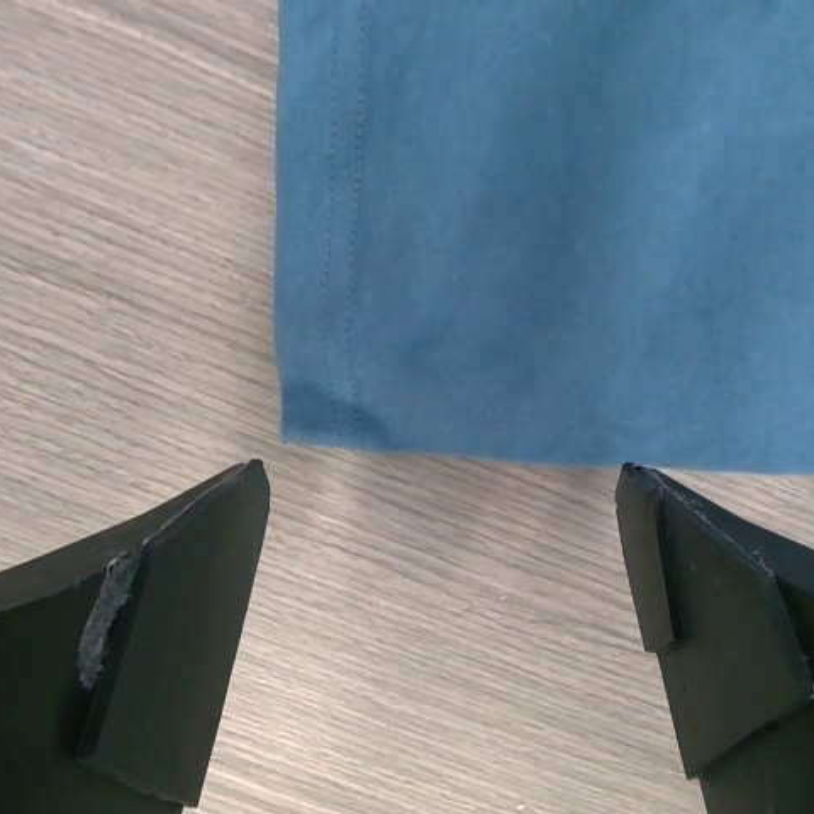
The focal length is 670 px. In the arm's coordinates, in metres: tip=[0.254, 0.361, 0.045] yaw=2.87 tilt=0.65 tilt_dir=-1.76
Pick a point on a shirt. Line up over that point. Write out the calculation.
Shirt: at (621, 221)
Spot straight below the gripper: (450, 453)
Offset right in the image: about 0.040 m
Offset up in the image: about 0.059 m
Image right, in the arm's axes = (cos(yaw), sin(yaw)) = (cos(2.87), sin(2.87)) = (-0.963, 0.268)
Image up, in the arm's axes = (-sin(yaw), cos(yaw)) = (-0.268, -0.963)
Move = offset right * image right + offset up * image up = 0.040 * (-0.963, 0.268) + 0.059 * (-0.268, -0.963) = (-0.054, -0.046) m
New position = tip + move = (0.254, 0.361) + (-0.054, -0.046) = (0.200, 0.315) m
Length of the move = sqrt((-0.054)^2 + (-0.046)^2) = 0.071 m
Lined up before the move (within 0.02 m)? 0.071 >= 0.02, so no
